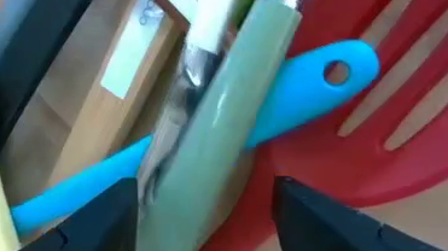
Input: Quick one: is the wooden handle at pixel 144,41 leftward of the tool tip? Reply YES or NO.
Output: YES
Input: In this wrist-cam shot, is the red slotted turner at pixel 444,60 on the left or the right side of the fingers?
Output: right
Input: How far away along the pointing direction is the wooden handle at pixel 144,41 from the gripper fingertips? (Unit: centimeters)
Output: 3.4 centimeters
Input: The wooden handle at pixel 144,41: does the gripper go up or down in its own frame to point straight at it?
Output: up
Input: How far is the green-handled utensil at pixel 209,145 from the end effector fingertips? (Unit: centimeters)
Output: 1.7 centimeters
